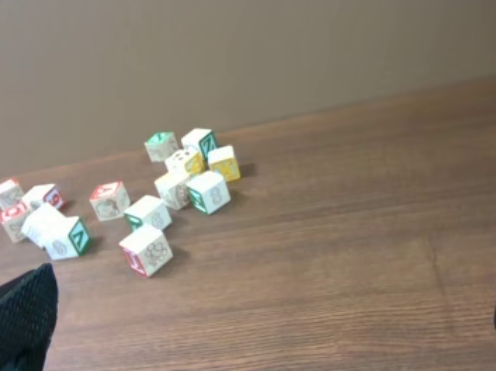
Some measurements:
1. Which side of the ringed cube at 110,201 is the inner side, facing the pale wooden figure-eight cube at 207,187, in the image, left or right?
Right
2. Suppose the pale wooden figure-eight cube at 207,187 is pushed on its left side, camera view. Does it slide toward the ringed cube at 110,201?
No
